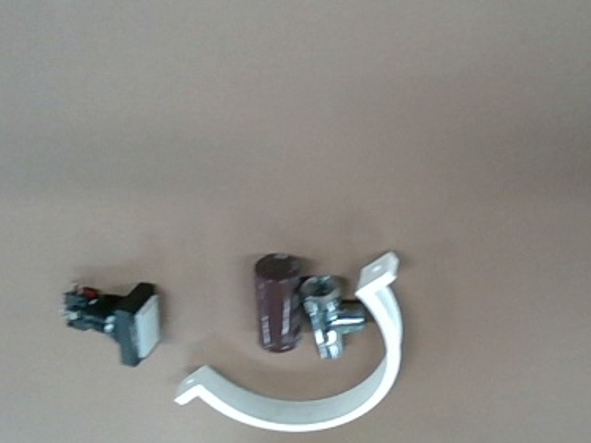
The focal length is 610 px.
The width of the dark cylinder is 2.7 centimeters.
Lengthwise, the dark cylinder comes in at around 6.6 centimeters.
